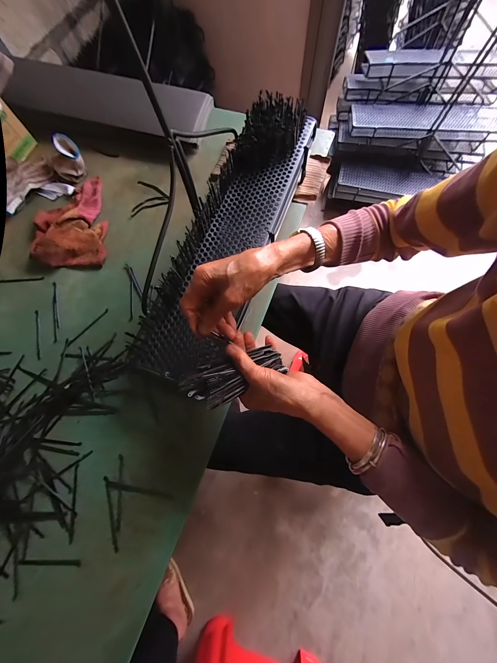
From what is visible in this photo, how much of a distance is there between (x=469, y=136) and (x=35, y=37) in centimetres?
168.1

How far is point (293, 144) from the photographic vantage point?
48.6 centimetres

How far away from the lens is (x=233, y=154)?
1.530ft

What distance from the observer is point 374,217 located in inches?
13.53

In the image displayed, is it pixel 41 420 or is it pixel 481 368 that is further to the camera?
pixel 41 420

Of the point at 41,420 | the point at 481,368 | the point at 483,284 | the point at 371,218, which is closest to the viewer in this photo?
the point at 481,368

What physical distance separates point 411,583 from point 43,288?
4.584 feet

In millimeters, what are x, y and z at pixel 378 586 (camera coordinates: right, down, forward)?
(433, 847, 819)

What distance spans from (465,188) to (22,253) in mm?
809

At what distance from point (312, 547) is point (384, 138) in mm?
1624

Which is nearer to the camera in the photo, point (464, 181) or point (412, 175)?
point (464, 181)

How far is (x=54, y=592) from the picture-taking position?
36.7 centimetres

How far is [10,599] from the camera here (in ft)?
1.20

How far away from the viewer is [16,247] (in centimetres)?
57.9

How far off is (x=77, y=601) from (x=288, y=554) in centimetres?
75.0

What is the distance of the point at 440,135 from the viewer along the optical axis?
1.02 meters

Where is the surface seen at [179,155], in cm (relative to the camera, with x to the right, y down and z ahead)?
(-10.2, -26.0, 36.3)

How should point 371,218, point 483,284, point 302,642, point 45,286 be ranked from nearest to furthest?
point 483,284
point 371,218
point 45,286
point 302,642

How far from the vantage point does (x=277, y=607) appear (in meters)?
0.79

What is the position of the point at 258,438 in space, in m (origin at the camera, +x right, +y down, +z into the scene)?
(0.020, 0.223, 0.515)

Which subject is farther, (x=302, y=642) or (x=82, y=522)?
(x=302, y=642)

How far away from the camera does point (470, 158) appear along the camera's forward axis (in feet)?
3.61

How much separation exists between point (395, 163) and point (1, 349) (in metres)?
1.58
